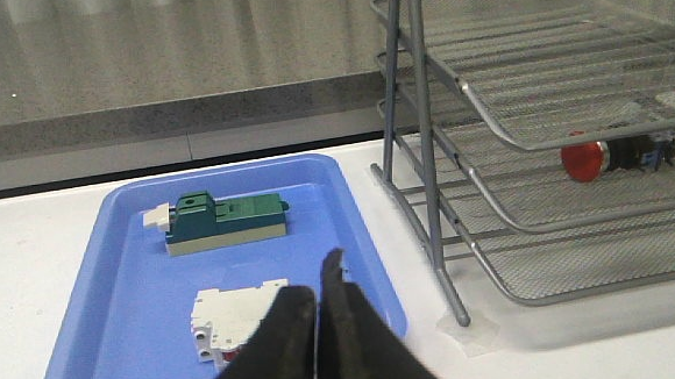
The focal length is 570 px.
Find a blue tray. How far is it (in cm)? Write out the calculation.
Position in the image: (123, 351)
Edge pixels: (64, 320), (365, 230)
Span in the image = √((365 − 64)² + (320 − 230)²) = 314 px
True span ≈ 26.6 cm
Depth = focal length × true span ÷ span in the image = 570 × 26.6 ÷ 314 = 48.3 cm
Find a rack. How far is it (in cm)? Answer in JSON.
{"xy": [519, 69], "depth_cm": 49.2}
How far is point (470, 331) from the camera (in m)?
0.447
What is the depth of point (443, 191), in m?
0.593
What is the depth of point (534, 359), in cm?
41.6
